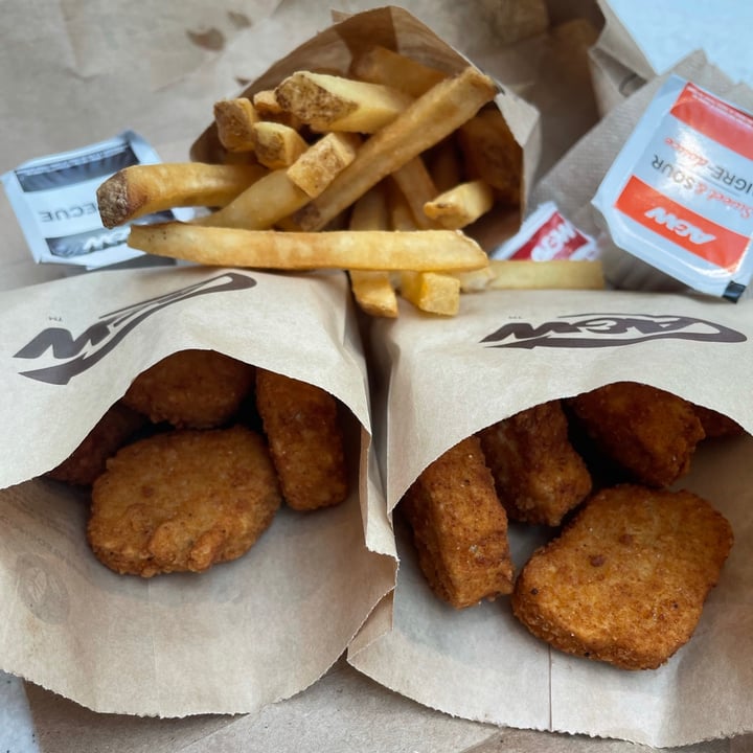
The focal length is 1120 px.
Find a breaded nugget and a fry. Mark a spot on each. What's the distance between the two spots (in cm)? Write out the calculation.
Breaded nugget: pixel (624, 576), depth ≈ 26.2 cm
Fry: pixel (310, 247), depth ≈ 26.9 cm
Offset across the image ≈ 10.7 cm
Depth offset = 26.9 - 26.2 = 0.7 cm
Straight-line distance = √(offset across the image² + depth offset²) = √(10.7² + 0.7²) = 10.7 cm
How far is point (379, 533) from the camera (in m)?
0.237
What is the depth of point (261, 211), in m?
0.281
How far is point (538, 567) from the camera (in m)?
0.265
